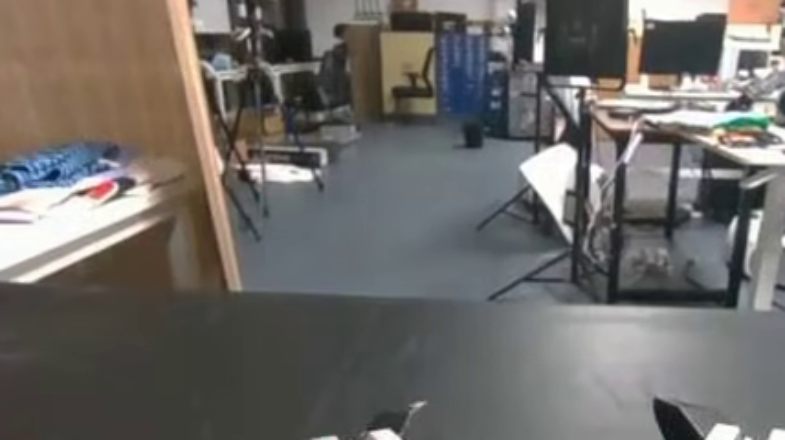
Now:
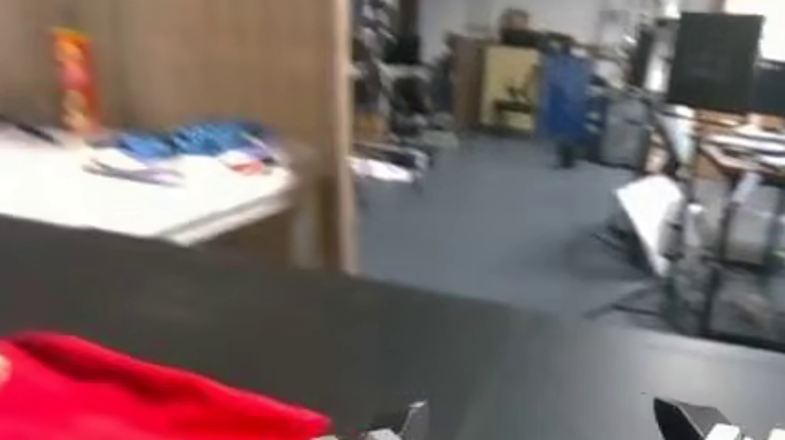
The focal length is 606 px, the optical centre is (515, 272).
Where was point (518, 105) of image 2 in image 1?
[418, 90]
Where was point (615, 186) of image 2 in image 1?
[520, 159]
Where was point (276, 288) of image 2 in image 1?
[119, 315]
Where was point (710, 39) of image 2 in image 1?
[579, 7]
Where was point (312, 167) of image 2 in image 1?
[178, 182]
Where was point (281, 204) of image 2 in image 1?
[146, 225]
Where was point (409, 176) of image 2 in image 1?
[311, 176]
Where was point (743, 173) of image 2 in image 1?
[629, 134]
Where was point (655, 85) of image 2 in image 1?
[538, 57]
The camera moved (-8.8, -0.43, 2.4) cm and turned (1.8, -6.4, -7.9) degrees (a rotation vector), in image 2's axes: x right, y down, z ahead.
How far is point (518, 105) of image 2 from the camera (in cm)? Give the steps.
Match in image 1: (418, 90)
Lens distortion: small
Without the rotation = (418, 90) rotated by (-1.8, 6.4, 7.9) degrees = (511, 105)
Shift in x = 511 - 518 = -7 px, too small to triangulate
Estimated depth ≈ 727.0 cm
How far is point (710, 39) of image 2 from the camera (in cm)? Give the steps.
Match in image 1: (579, 7)
Lens distortion: small
Without the rotation = (579, 7) rotated by (-1.8, 6.4, 7.9) degrees = (682, 40)
Shift in x = 682 - 710 = -28 px
Pixels from centre = 682 - 515 = 167 px
Depth = (focal length * move right - pixels from centre * move ahead) / shift = (606 * (-8.8) - 167 * 2.4) / (-28) = (-5332.8 - 400.8) / (-28) = -5733.6 / (-28) = 204.8 cm
